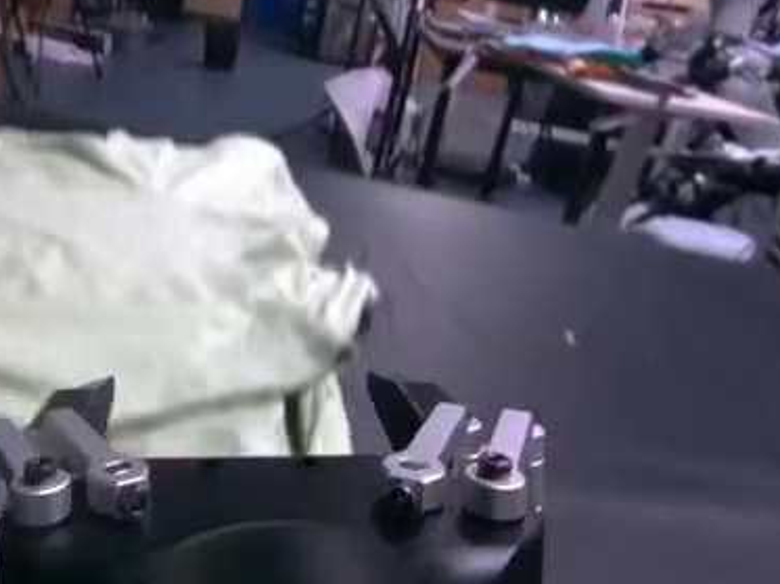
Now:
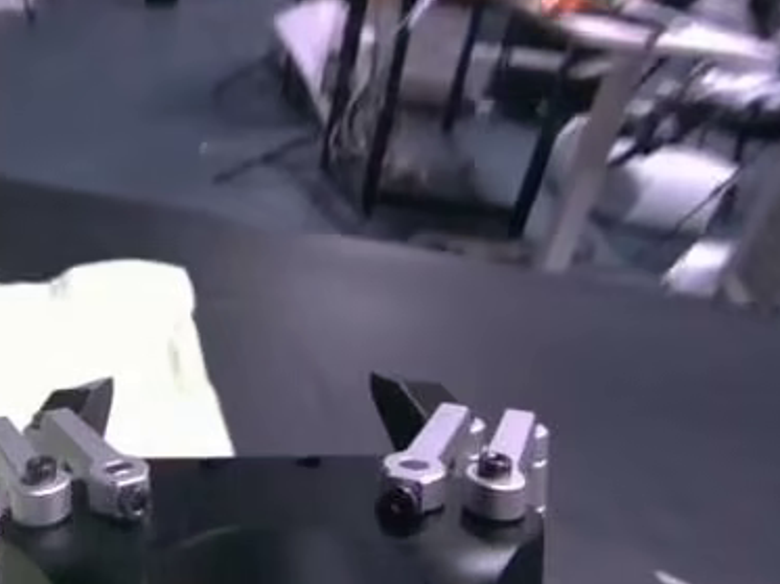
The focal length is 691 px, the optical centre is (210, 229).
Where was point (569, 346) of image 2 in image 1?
[536, 244]
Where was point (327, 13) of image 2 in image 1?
[374, 80]
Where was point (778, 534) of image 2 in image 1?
[653, 330]
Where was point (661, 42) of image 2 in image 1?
[674, 102]
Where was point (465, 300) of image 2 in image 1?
[465, 216]
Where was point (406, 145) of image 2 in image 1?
hidden
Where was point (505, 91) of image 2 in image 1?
[541, 163]
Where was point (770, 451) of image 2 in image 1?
[663, 301]
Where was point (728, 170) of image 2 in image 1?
[757, 244]
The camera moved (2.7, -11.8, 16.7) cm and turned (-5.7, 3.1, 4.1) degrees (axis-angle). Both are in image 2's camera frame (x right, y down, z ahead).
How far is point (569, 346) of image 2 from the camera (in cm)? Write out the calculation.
In image 1: (536, 244)
Lens distortion: small
With the camera's turn undone = (536, 244) rotated by (5.7, -3.1, -4.1) degrees = (491, 154)
Disparity in y = 154 − 346 = -192 px
Pixels from centre = 154 − 229 = -75 px
Depth = (focal length × move down − pixels from centre × move ahead) / disparity = (691 × (-11.8) − (-75) × 16.7) / (-192) = (-8153.8 − (-1252.5)) / (-192) = -6901.3 / (-192) = 35.9 cm
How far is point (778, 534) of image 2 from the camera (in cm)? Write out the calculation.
In image 1: (653, 330)
Lens distortion: too large to triangulate
Estimated depth ≈ 26.5 cm
